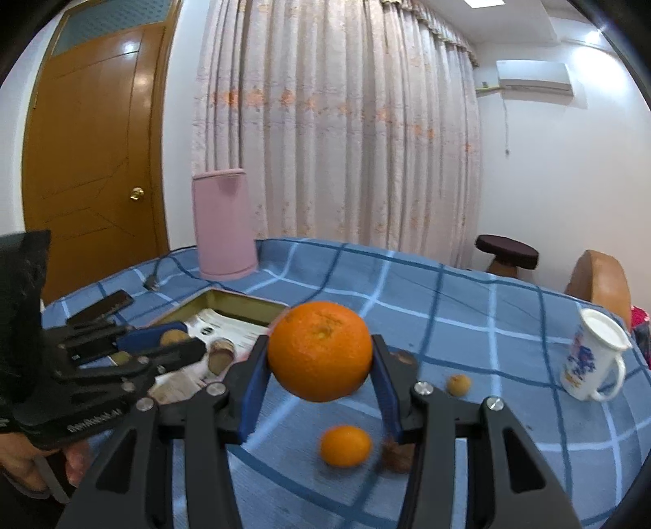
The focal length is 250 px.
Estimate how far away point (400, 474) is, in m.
0.15
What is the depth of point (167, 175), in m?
0.94
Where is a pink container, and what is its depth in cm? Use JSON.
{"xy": [220, 193], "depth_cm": 43.5}
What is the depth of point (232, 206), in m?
0.46
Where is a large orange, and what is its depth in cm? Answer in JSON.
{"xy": [320, 351], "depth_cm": 8.9}
